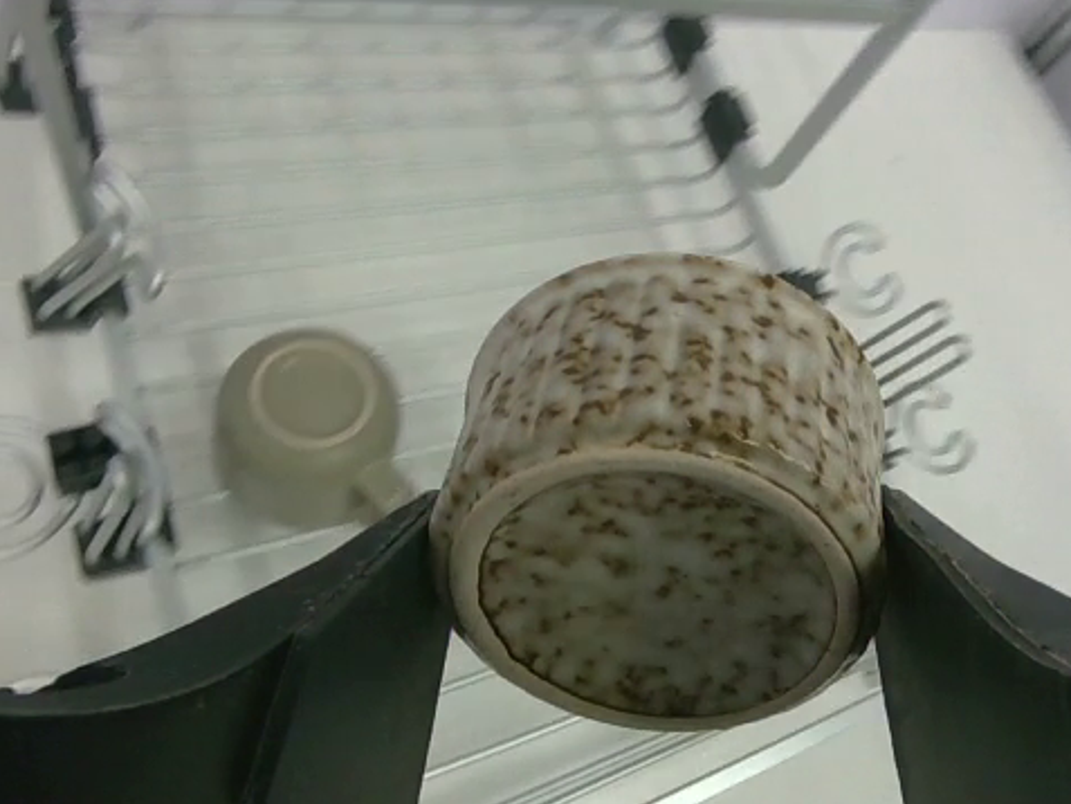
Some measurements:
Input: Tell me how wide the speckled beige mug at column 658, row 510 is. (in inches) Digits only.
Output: 2.3
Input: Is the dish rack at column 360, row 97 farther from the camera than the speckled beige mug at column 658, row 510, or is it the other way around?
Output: dish rack
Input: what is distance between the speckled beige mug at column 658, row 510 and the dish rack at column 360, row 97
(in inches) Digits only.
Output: 16.8
